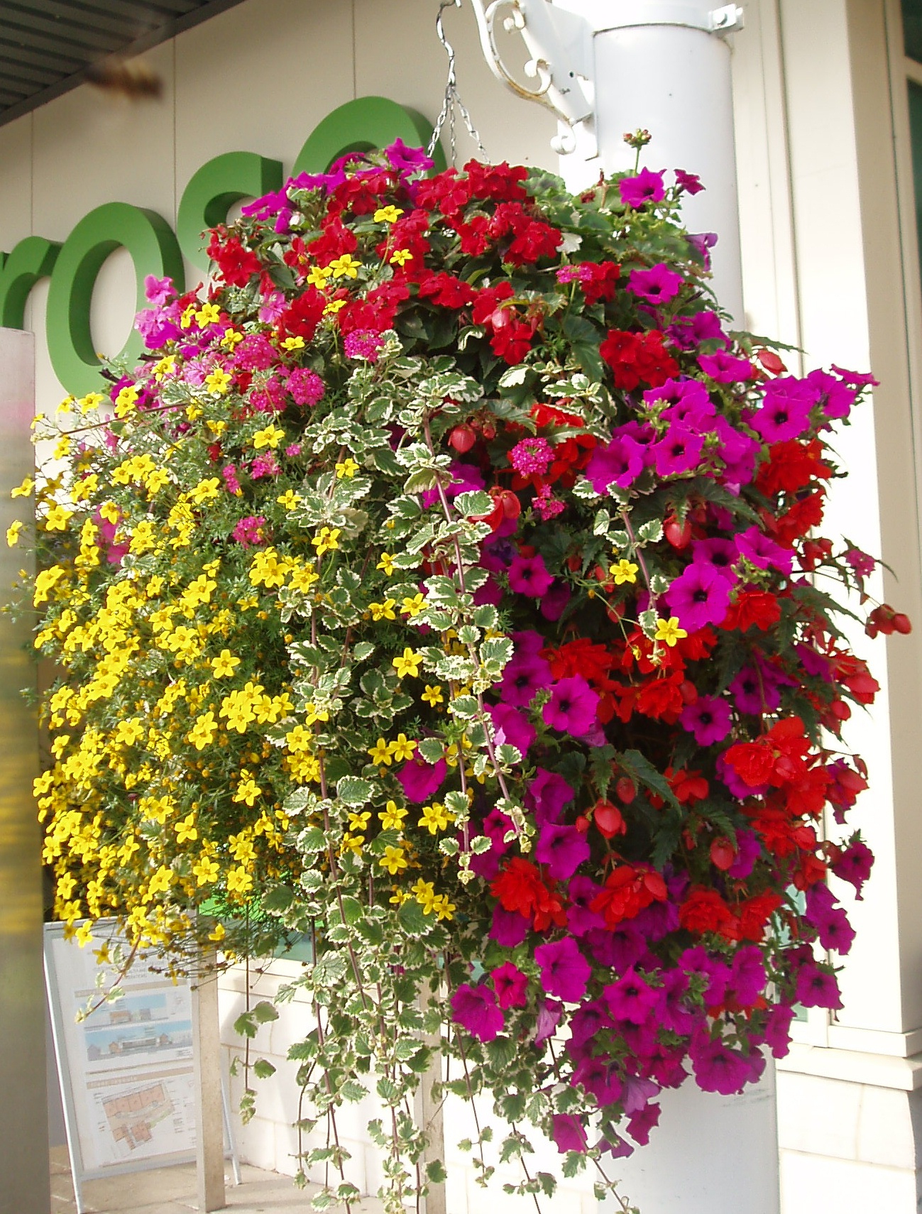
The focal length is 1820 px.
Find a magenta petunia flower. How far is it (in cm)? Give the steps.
Location: (699, 596)
Edge pixels: (684, 627), (712, 566)
Apparent span = sqrt((712 - 684)^2 + (627 - 566)^2) = 67 px
True span ≈ 6.6 cm
Depth = focal length * true span / apparent span = 1820 * 6.6 / 67 = 179.3 cm
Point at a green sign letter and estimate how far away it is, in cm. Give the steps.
Location: (81, 283)
Edge pixels: (57, 375), (140, 208)
Apparent span = sqrt((140 - 57)^2 + (375 - 208)^2) = 186 px
True span ≈ 40.3 cm
Depth = focal length * true span / apparent span = 1820 * 40.3 / 186 = 394.3 cm
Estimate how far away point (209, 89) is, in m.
3.72
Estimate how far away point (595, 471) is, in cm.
179.5
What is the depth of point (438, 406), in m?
1.80
